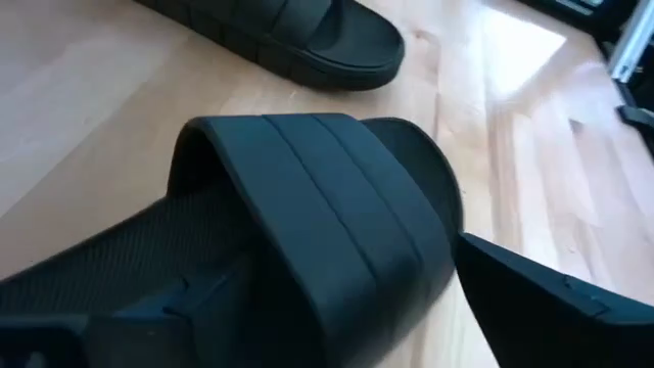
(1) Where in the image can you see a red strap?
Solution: Not in this picture.
